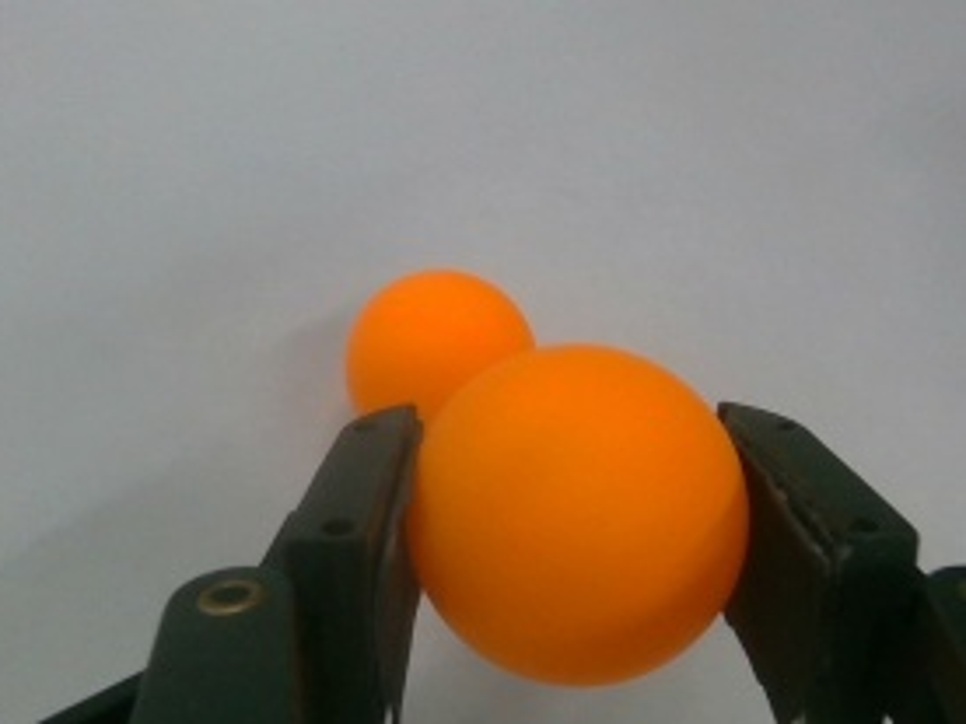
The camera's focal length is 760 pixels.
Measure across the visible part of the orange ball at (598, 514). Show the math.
Actual size: about 3.7 cm
Endpoints: (411, 514), (747, 514)
Apparent size = 747 - 411 = 336 px
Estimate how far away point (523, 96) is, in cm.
25.0
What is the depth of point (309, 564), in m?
0.07
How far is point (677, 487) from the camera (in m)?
0.08
